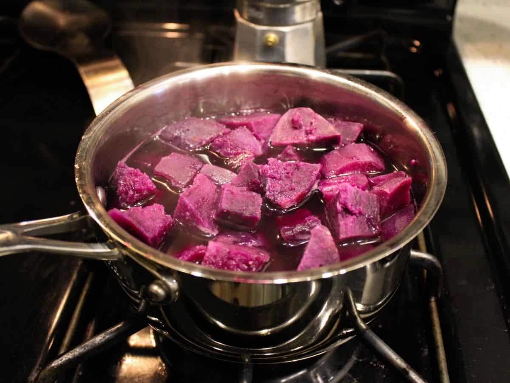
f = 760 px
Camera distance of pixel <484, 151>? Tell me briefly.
The camera's distance to pixel <484, 151> comes out to 20.3 in.
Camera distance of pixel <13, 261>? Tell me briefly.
The camera's distance to pixel <13, 261> comes out to 18.4 in.
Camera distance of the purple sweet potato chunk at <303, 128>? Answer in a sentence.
The camera's distance to the purple sweet potato chunk at <303, 128> comes out to 19.0 in.
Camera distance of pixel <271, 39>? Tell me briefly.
The camera's distance to pixel <271, 39> comes out to 21.0 in.
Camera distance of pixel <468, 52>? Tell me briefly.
The camera's distance to pixel <468, 52> comes out to 24.5 in.
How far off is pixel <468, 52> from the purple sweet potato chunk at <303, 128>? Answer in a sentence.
Measured in 3D, the distance from the purple sweet potato chunk at <303, 128> to pixel <468, 52> is 8.4 in.
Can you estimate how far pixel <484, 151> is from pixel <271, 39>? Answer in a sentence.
Taking depth into account, pixel <271, 39> and pixel <484, 151> are 6.5 in apart.
